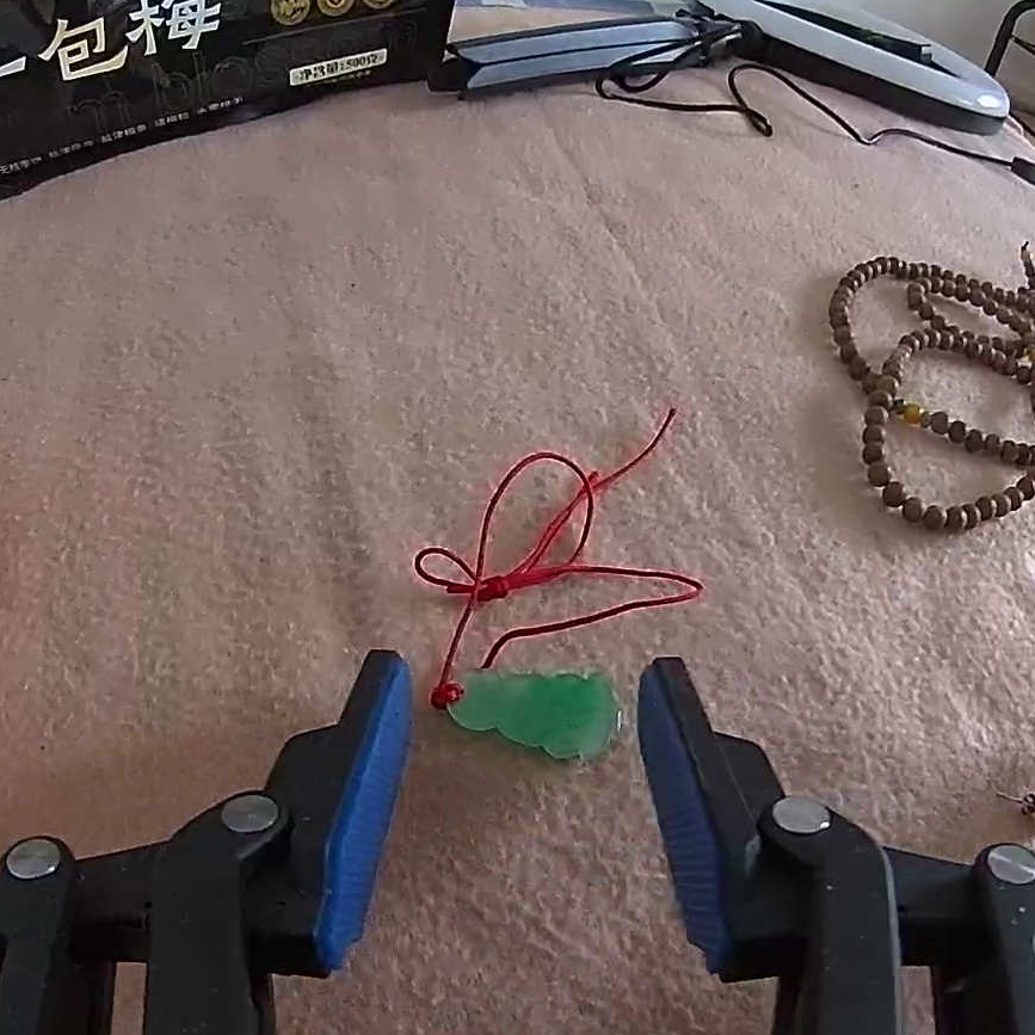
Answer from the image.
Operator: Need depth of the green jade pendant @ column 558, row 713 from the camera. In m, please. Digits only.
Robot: 0.13
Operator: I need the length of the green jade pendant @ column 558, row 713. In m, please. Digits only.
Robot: 0.03
